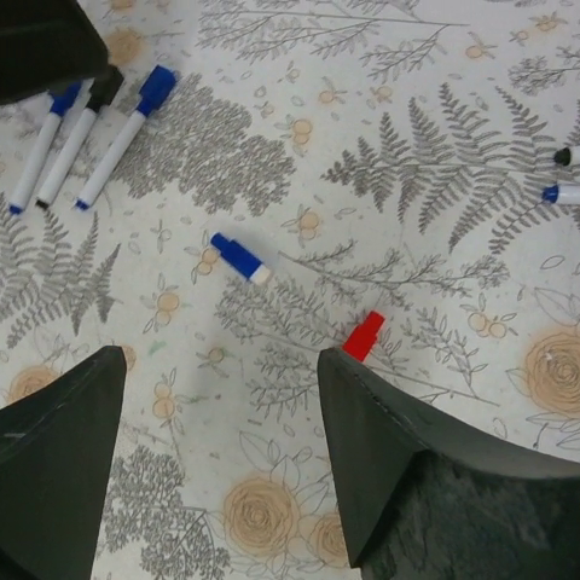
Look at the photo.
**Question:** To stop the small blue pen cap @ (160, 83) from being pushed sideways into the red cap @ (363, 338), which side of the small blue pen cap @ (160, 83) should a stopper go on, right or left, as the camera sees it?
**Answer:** right

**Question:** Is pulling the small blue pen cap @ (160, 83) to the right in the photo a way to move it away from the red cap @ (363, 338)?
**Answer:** no

